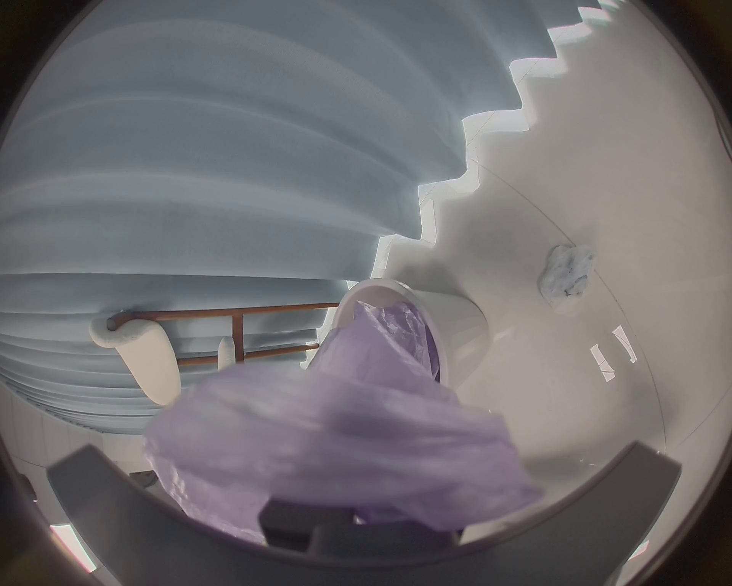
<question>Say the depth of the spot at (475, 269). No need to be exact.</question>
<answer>About 38 centimetres</answer>
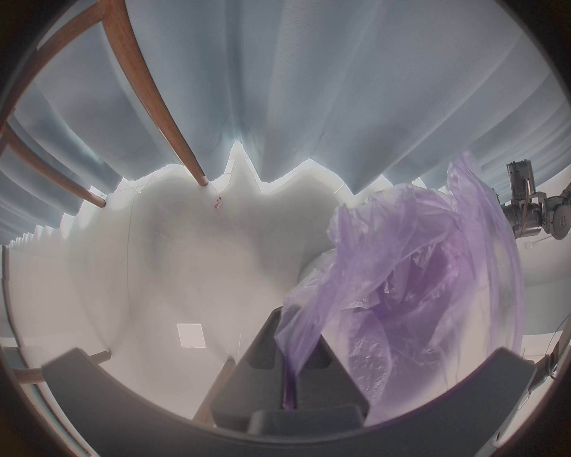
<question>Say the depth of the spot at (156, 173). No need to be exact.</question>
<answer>About 31 centimetres</answer>
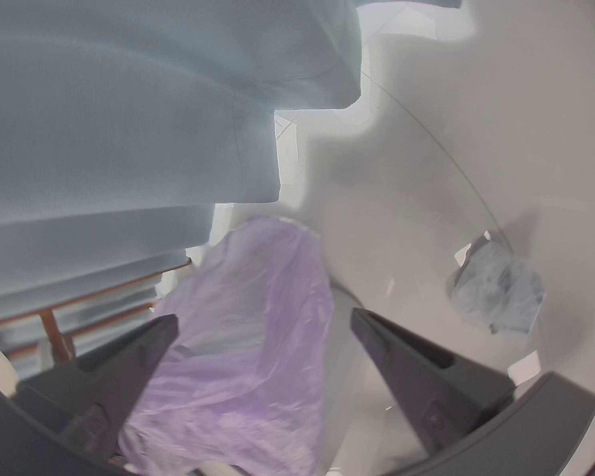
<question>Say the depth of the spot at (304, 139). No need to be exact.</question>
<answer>About 31 centimetres</answer>
